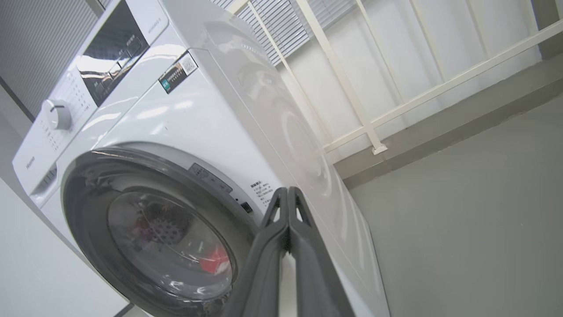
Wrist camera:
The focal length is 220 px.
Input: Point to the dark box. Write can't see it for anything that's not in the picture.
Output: can't see it
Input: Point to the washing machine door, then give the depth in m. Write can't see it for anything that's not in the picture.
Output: column 85, row 229, 0.44 meters
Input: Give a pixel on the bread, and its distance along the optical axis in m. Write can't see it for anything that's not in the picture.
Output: can't see it
